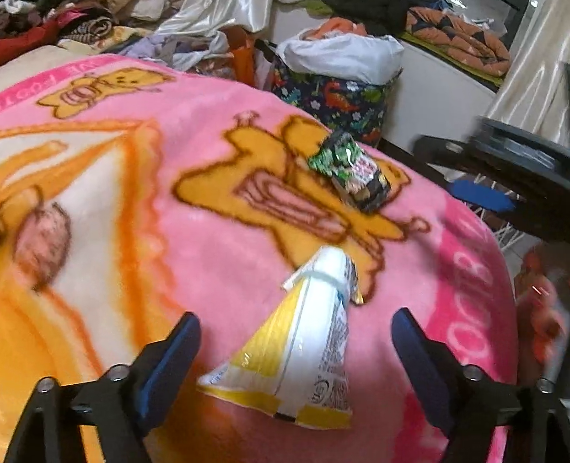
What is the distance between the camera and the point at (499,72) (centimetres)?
approximately 86.0 cm

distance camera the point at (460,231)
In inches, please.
approximately 10.2 in

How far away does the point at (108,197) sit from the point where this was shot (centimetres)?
approximately 15.7 cm

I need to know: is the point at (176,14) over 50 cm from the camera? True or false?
true

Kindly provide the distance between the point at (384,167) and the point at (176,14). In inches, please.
approximately 58.8 in

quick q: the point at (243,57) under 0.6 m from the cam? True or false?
false

